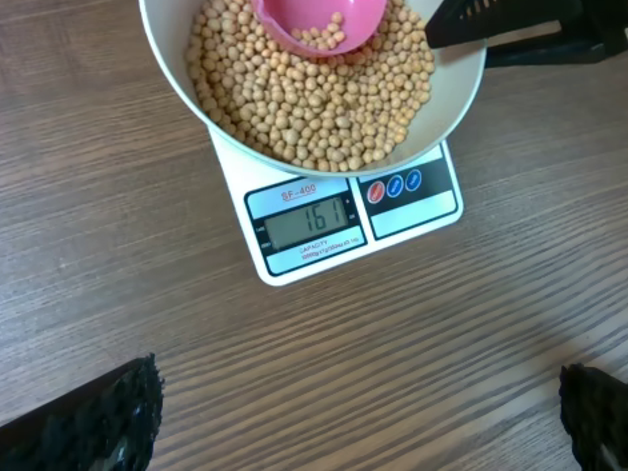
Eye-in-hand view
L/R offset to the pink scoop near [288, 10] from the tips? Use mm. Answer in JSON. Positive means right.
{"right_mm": -49}
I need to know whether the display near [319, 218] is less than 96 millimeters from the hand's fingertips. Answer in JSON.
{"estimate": false}
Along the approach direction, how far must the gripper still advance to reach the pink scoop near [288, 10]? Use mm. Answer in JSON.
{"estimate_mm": 214}
